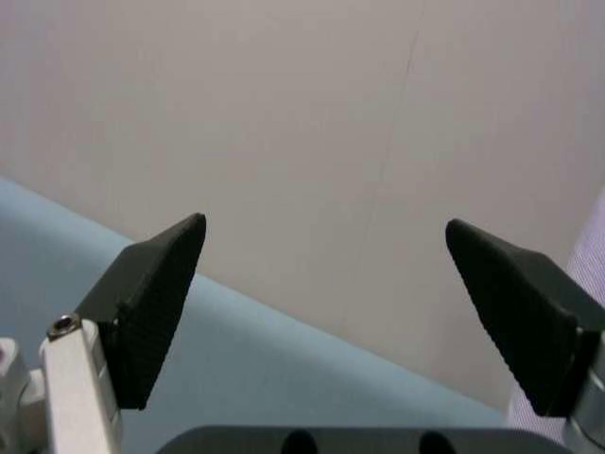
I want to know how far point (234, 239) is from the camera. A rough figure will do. 73 centimetres
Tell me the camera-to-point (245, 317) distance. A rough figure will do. 63 centimetres
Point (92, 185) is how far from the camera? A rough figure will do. 72 centimetres
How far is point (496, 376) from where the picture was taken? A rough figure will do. 74 centimetres
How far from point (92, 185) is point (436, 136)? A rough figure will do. 82 centimetres
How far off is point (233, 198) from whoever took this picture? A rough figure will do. 73 centimetres
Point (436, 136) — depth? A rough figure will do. 73 centimetres
